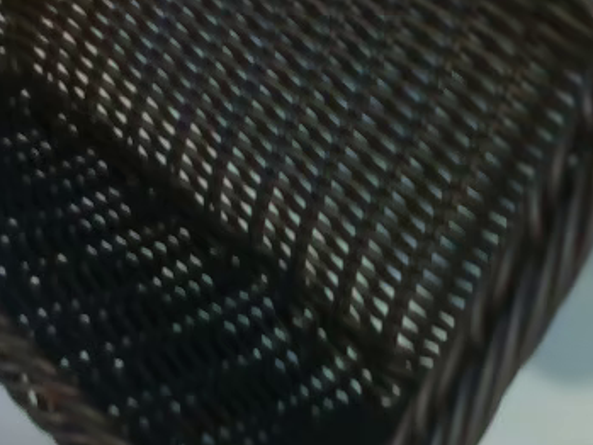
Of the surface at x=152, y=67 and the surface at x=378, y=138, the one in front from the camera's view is the surface at x=378, y=138.
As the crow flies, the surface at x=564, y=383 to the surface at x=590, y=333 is 2 centimetres.
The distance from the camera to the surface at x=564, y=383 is 35 centimetres.
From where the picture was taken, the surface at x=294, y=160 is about 35 centimetres away.
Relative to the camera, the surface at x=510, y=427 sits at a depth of 36 centimetres.
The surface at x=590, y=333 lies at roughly 35 centimetres from the camera.
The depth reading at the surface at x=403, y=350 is 32 centimetres.
